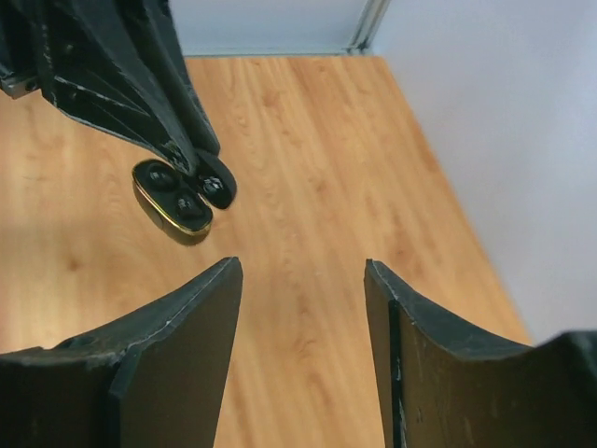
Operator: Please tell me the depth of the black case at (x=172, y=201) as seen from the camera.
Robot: 21.6 cm
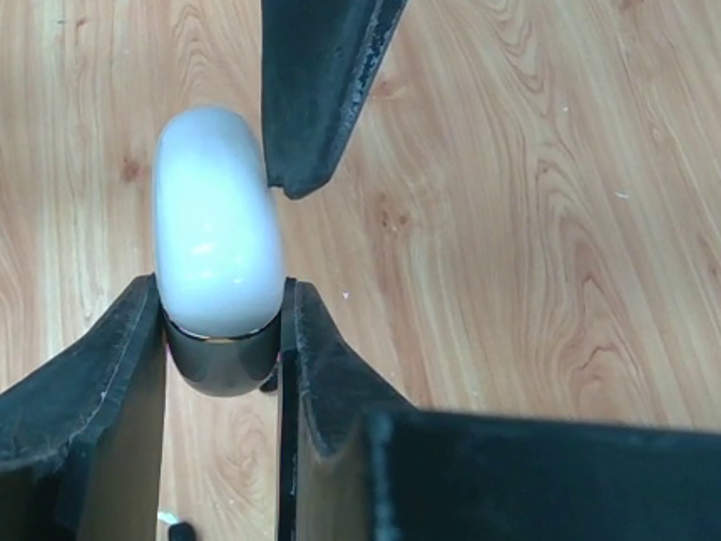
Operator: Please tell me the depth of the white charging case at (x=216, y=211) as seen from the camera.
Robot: 11.9 cm
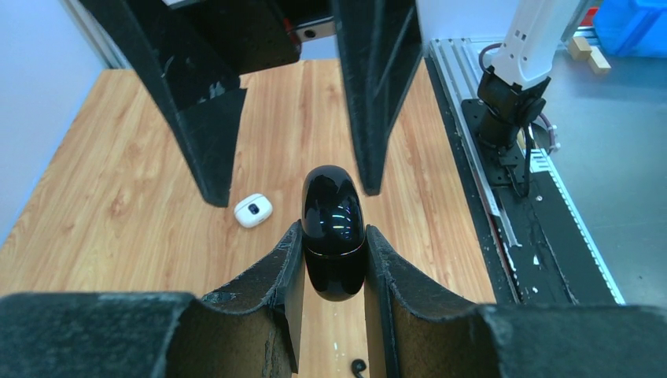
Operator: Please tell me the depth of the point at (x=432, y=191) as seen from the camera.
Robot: 54.1 cm
